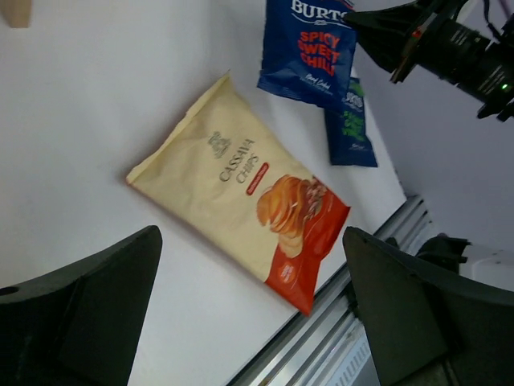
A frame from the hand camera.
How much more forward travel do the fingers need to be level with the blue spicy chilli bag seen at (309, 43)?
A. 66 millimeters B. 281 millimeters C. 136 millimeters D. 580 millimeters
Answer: B
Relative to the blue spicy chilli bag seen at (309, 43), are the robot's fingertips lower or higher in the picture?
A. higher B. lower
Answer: B
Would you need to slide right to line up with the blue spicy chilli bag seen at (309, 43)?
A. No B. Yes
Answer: B
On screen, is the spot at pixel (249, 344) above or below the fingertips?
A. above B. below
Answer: B
